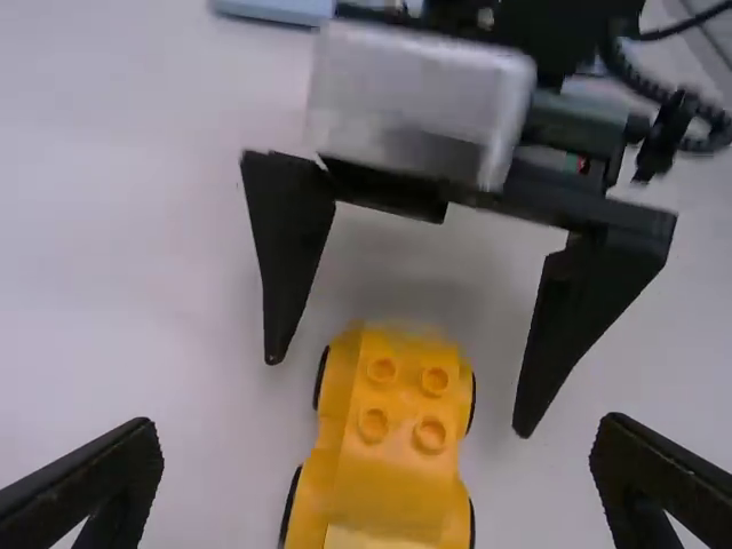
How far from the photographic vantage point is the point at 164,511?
15.6 centimetres

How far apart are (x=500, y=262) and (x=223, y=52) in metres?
0.273

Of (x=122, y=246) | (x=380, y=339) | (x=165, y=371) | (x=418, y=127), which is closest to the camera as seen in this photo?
(x=418, y=127)

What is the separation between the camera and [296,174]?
0.486ft

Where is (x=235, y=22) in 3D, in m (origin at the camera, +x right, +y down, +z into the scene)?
(-0.121, -0.220, 0.380)

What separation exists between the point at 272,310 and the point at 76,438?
0.090 m

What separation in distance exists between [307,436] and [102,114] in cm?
25.0

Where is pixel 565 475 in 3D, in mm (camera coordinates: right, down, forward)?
(77, 80, 179)

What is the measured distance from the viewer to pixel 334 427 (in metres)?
0.148

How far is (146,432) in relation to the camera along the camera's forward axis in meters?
0.090

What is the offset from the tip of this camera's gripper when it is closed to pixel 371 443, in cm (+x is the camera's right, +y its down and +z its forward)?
(-0.2, 1.3, 3.4)

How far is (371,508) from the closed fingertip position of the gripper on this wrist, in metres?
0.043

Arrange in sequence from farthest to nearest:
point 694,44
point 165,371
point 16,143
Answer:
point 694,44 → point 16,143 → point 165,371

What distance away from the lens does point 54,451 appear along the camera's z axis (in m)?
0.164

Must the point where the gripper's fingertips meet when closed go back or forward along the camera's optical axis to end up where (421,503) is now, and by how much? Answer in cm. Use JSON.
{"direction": "forward", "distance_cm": 3.0}

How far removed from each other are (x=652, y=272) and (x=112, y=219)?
24.5 cm

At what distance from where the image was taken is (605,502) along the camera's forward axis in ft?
0.297

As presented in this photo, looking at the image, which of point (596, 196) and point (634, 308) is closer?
point (596, 196)

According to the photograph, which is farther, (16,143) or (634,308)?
(16,143)

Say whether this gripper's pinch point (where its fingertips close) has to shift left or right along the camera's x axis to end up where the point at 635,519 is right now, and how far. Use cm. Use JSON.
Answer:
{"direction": "right", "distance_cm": 4.7}

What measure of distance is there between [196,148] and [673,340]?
29.1cm

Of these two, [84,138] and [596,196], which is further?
[84,138]

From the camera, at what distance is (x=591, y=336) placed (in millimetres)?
143

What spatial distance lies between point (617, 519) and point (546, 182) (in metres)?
0.091

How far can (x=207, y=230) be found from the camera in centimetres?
23.6

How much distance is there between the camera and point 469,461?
17.8cm

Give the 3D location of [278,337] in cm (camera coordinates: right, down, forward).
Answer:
(-3.6, 2.2, 16.7)
